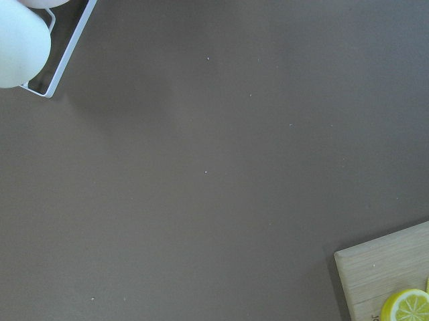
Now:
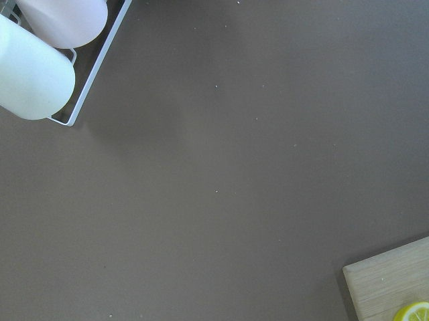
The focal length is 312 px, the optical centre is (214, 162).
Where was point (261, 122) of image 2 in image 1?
[255, 98]
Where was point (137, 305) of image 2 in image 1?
[120, 288]
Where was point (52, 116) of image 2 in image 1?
[28, 86]
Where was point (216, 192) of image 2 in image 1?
[206, 172]
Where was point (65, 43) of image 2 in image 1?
[40, 3]
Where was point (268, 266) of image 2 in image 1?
[258, 250]
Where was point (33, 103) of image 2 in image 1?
[2, 68]
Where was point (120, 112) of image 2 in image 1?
[103, 84]
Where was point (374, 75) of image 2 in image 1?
[377, 53]
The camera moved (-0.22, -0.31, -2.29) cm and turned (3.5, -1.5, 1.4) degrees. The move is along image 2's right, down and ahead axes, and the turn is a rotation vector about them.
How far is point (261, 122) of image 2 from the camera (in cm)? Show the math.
Match in image 1: (255, 98)
Lens distortion: small
With the camera's turn undone = (255, 98) rotated by (-3.5, 1.5, -1.4) degrees = (262, 116)
Disparity in y = 116 − 122 = -6 px, too small to triangulate
Estimated depth ≈ 40.1 cm
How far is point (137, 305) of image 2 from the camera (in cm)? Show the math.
Match in image 1: (120, 288)
Lens distortion: small
With the camera's turn undone = (120, 288) rotated by (-3.5, 1.5, -1.4) degrees = (130, 312)
Disparity in x = 130 − 137 = -7 px, too small to triangulate
Estimated depth ≈ 39.4 cm
